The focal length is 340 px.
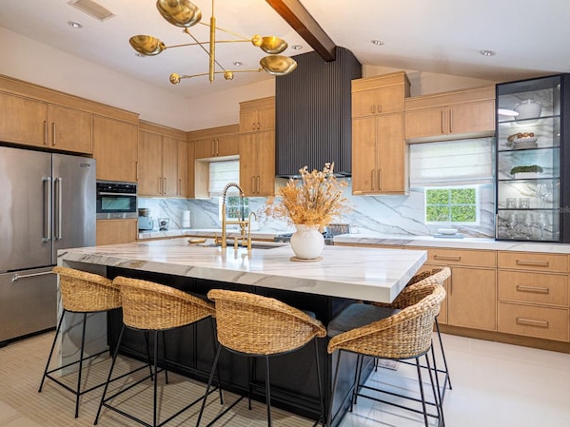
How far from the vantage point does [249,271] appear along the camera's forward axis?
1.69 m

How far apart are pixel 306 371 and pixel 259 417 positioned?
1.36 feet

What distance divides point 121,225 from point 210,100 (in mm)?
2626

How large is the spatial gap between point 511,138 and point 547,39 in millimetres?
1001

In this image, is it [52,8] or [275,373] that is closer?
[275,373]

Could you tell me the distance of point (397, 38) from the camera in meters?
3.24

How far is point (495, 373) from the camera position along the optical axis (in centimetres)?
261

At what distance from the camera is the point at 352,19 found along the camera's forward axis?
3.09 m

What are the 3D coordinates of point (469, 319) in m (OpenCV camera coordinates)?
(1.74, 1.00, 3.25)

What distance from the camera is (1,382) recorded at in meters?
2.48

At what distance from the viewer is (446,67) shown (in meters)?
3.59

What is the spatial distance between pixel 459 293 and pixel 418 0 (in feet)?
8.37

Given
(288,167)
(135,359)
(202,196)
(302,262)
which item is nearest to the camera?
(302,262)

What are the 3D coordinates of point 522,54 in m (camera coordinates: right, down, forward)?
(1.98, -1.33, 2.84)

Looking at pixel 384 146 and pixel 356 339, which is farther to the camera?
pixel 384 146

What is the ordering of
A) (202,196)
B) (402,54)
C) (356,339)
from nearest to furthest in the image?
(356,339) → (402,54) → (202,196)

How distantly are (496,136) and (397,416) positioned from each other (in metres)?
2.74

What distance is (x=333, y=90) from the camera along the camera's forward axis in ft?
13.4

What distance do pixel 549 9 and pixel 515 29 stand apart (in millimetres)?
314

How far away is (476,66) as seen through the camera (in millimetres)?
3312

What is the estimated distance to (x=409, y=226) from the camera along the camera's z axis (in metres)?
4.11

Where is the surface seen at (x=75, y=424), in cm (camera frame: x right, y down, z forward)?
(-121, 122, 200)

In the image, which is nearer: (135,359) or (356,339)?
(356,339)
